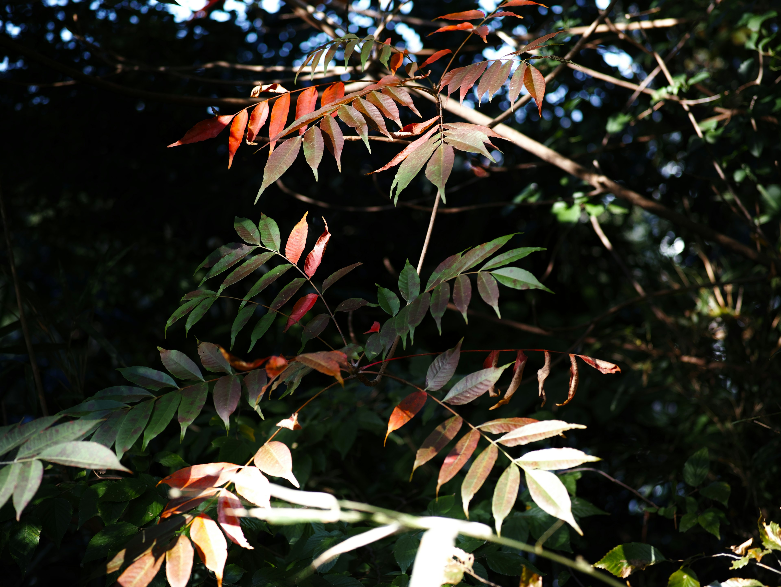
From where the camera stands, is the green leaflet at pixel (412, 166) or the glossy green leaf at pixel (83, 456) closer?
glossy green leaf
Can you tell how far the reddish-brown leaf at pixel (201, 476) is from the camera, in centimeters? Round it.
63
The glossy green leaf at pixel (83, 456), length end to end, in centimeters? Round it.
7
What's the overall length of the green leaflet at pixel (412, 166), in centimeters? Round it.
8
